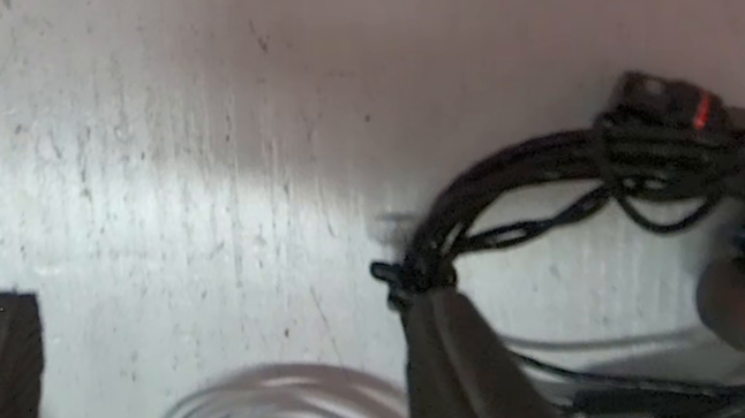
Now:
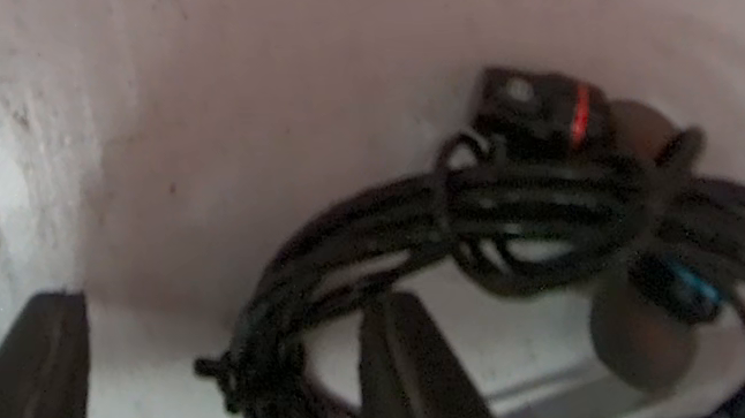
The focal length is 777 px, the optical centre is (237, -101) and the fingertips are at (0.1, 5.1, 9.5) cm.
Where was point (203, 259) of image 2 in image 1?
[387, 179]
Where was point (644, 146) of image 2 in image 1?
out of view
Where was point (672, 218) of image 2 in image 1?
out of view
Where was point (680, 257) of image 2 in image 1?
out of view
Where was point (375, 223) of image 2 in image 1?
[539, 162]
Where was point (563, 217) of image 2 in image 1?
[686, 165]
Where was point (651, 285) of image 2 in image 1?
out of view
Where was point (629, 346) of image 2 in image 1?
[731, 314]
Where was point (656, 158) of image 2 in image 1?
out of view
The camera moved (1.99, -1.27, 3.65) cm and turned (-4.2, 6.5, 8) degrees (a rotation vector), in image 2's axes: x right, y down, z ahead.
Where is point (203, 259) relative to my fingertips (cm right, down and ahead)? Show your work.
In image 1: (387, 179)
Lens distortion: small
With the camera's turn undone = (387, 179) rotated by (4.2, -6.5, -8) degrees = (327, 96)
Parallax in y = 96 - 259 = -163 px
Pixels from centre = 96 - (-101) = 197 px
Depth = (focal length × move down - pixels from centre × move ahead) / parallax = (777 × (-1.27) - 197 × 3.65) / (-163) = (-986.79 - 719.05) / (-163) = -1705.84 / (-163) = 10.5 cm
Right of the camera ≈ -0.4 cm
Down from the camera ≈ 4.6 cm
Offset = (right, down, depth) - fingertips = (-0.4, 4.6, 10.5) - (0.1, 5.1, 9.5) = (-0.5, -0.5, 1.0) cm
Between the fingers? maybe
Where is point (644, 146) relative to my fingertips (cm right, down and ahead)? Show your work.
In image 1: out of view, so can't triangulate
Depth by eye ≈ 9.4 cm
Right of the camera ≈ 4.9 cm
Down from the camera ≈ 2.8 cm
Offset = (right, down, depth) - fingertips = (4.9, 2.8, 9.4) - (0.1, 5.1, 9.5) = (4.8, -2.3, -0.1) cm
Between the fingers? no
